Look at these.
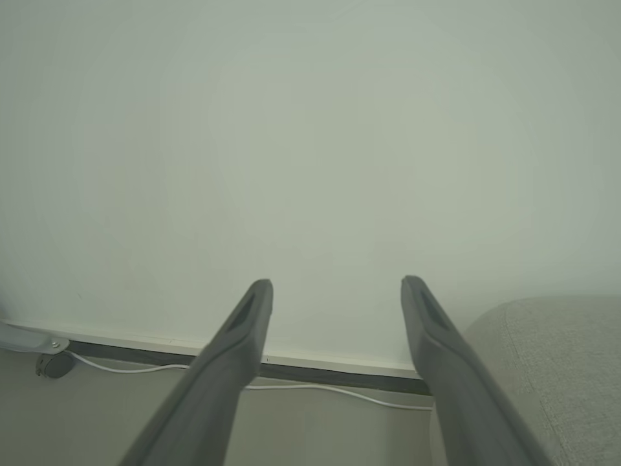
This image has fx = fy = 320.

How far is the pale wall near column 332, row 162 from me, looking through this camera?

452 millimeters

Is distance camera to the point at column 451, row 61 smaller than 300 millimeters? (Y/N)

N

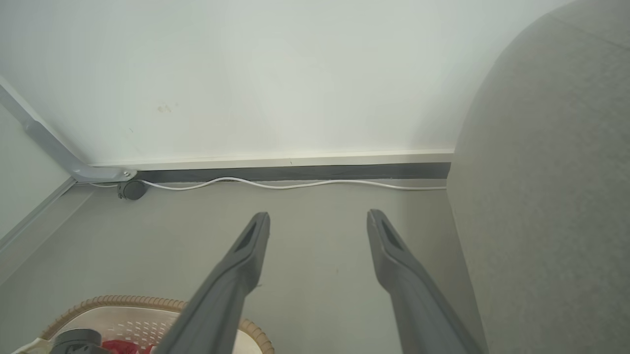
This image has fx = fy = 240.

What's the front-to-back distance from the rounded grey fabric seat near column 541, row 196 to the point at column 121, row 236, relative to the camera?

413 millimeters

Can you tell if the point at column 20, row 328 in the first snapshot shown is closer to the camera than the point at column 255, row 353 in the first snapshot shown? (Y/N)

N

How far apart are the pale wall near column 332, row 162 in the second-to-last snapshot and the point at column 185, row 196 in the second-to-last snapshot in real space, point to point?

241 millimeters

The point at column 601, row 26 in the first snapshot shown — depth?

325 millimeters

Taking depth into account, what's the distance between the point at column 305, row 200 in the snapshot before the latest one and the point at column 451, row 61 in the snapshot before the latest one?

254 millimeters

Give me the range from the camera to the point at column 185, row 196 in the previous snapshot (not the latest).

521 millimeters

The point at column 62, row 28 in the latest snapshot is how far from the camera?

427 millimeters

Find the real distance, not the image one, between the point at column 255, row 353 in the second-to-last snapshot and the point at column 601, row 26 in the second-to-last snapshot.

482 millimeters

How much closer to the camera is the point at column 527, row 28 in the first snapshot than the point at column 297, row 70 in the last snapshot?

83 millimeters

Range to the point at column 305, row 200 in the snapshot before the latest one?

485 millimeters

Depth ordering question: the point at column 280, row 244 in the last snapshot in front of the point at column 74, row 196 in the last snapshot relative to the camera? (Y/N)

Y

